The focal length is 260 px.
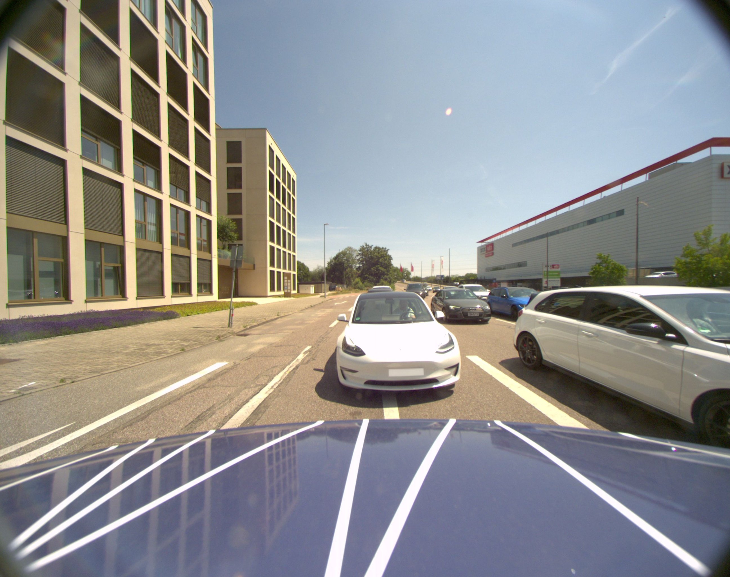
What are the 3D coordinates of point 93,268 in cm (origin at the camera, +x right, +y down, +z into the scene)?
(-1433, -118, 1346)

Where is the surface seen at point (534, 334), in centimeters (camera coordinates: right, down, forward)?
(280, 72, 427)

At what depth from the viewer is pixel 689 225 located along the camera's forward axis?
176 feet

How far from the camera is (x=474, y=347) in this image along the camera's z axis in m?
6.77

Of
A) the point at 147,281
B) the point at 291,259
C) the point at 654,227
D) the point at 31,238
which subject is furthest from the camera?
the point at 654,227

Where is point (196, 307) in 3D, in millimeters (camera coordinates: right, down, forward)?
(-11789, 1119, 17803)

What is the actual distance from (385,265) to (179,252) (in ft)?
200

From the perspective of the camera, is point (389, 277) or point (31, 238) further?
point (389, 277)

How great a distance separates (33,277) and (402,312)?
1575 centimetres

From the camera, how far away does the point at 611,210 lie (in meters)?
71.9

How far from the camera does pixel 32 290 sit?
11.8 meters

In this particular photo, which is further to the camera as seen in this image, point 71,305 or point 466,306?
point 71,305

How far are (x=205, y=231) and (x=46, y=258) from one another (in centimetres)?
1217

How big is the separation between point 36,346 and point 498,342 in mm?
13470

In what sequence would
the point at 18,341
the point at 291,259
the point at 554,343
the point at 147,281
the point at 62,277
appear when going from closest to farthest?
the point at 554,343, the point at 18,341, the point at 62,277, the point at 147,281, the point at 291,259

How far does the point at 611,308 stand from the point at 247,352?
25.4ft

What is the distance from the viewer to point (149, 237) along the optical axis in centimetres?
1676

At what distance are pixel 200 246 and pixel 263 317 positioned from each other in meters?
13.5

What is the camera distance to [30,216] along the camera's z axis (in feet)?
34.9

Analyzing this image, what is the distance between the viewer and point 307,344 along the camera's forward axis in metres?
7.89

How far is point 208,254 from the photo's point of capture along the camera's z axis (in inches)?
891

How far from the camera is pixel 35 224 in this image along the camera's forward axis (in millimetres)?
10754

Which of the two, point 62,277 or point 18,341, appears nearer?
point 18,341
